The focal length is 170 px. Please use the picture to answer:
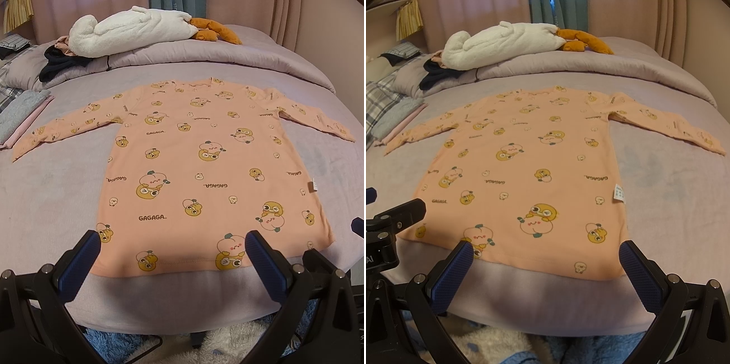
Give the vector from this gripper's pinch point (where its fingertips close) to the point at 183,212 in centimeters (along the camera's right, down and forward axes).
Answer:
(0.7, 0.4, 9.7)

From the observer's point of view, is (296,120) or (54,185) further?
(296,120)

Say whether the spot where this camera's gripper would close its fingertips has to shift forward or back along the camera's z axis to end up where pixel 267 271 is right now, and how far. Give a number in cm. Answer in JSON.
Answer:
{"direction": "back", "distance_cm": 5.2}

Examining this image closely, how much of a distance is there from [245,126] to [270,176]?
0.128m

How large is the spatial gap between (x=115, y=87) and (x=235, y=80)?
37.8 cm

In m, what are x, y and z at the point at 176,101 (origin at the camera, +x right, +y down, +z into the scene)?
(-0.011, -0.195, 0.383)

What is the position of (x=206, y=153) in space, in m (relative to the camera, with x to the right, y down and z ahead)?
(0.041, -0.048, 0.286)

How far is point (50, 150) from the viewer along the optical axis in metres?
0.304

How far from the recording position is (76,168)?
0.273 meters

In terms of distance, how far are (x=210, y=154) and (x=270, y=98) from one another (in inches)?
11.39

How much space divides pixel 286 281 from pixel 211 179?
0.204 m

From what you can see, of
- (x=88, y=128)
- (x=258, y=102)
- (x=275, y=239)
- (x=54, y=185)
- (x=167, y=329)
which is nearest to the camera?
(x=167, y=329)

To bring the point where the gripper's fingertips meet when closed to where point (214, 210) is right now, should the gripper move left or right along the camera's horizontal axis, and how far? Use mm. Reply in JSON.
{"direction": "right", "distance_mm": 49}

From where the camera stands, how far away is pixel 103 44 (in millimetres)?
426

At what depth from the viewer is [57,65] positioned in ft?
1.495

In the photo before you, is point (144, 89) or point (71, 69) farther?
point (71, 69)

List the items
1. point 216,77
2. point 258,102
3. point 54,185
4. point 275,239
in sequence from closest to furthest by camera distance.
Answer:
point 275,239 → point 54,185 → point 258,102 → point 216,77

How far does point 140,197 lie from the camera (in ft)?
0.782

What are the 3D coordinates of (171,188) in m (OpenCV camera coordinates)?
(-0.015, 0.010, 0.247)

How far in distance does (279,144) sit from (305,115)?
211mm

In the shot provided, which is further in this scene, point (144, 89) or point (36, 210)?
point (144, 89)

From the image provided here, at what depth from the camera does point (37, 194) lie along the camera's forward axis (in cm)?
24.1

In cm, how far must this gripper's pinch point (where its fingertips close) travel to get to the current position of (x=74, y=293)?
8.7

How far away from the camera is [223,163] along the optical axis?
0.274m

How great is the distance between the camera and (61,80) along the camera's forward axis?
52.7cm

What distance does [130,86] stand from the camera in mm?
442

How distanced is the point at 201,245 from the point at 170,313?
0.095 metres
